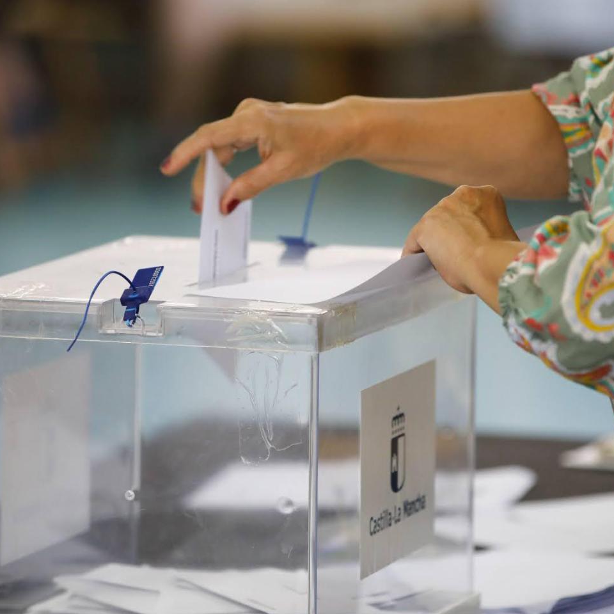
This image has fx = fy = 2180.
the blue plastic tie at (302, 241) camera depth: 1.8 metres
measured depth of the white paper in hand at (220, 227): 1.7 metres
